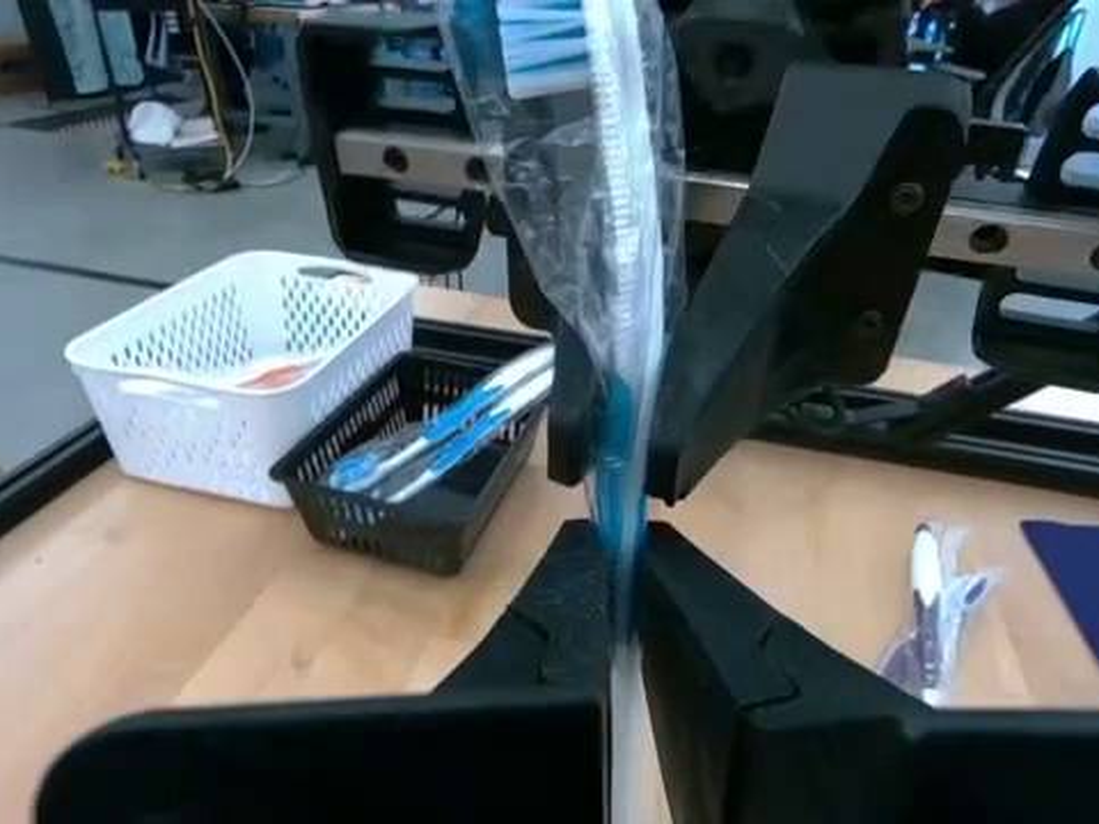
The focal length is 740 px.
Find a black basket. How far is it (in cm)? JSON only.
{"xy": [417, 534], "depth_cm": 37.6}
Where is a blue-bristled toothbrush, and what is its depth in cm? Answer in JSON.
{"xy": [376, 458], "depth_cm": 41.1}
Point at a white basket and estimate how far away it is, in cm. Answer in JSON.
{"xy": [198, 436], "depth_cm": 40.9}
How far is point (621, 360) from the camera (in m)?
0.090
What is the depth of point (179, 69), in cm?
419.6
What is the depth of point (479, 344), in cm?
60.4
